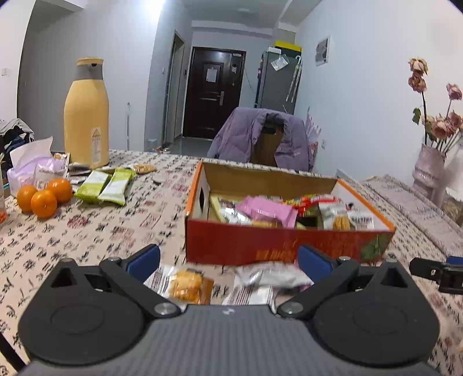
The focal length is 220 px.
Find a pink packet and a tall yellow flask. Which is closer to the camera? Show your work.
Pink packet: at (262, 209), depth ≈ 33.8 cm
Tall yellow flask: at (87, 103), depth ≈ 43.1 cm
Compare the depths: 33.8 < 43.1
Closer: pink packet
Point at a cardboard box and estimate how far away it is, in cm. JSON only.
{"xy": [213, 242], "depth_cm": 25.3}
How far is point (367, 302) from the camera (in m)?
0.053
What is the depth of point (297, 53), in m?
2.615
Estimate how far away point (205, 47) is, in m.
3.949
